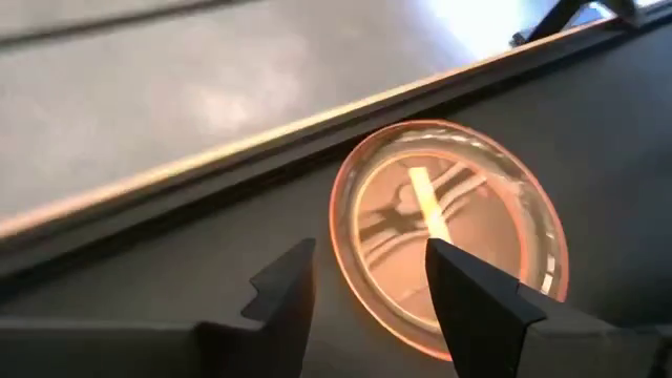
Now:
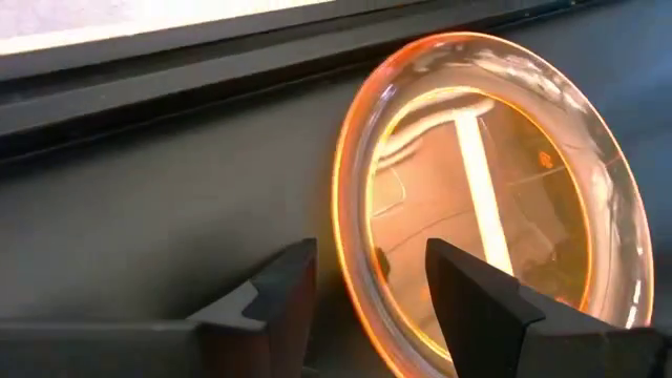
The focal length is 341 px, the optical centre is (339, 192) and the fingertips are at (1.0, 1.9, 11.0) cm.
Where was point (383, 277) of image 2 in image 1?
[370, 273]
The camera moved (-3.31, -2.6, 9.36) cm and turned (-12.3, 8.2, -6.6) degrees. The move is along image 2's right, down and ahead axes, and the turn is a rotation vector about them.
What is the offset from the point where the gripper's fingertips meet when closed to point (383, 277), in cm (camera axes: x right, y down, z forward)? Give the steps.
Same point in image 1: (370, 273)
Lens distortion: small
Without the rotation = (370, 273) rotated by (12.3, -8.2, 6.6) degrees = (316, 198)
Disparity in y = 198 − 277 = -79 px
Pixels from centre = 198 − 192 = 6 px
Depth = (focal length × move down − pixels from centre × move ahead) ÷ disparity = (341 × (-2.6) − 6 × 9.36) ÷ (-79) = (-886.6 − 56.16) ÷ (-79) = -942.76 ÷ (-79) = 11.9 cm
Right of the camera = (x − centre x) × depth ÷ focal length = (383 − 339) × 11.9 ÷ 341 = 1.5 cm
Down from the camera = (y − centre y) × depth ÷ focal length = (277 − 192) × 11.9 ÷ 341 = 3.0 cm
Offset = (right, down, depth) − fingertips = (1.5, 3.0, 11.9) − (1.0, 1.9, 11.0) = (0.5, 1.1, 0.9) cm
Between the fingers? maybe
